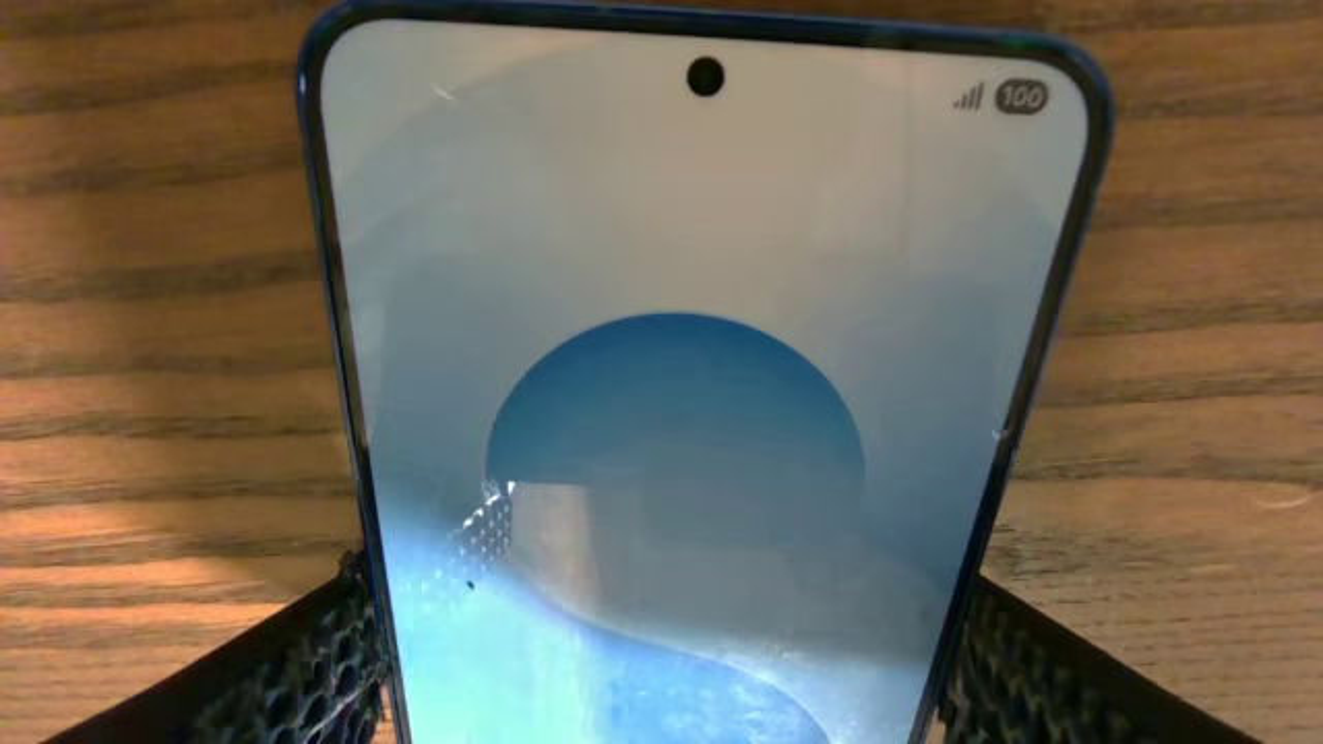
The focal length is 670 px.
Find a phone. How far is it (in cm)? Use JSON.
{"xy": [699, 228], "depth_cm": 6.7}
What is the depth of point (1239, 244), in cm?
7.4
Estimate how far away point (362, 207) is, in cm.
6.7
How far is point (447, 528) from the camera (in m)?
0.081
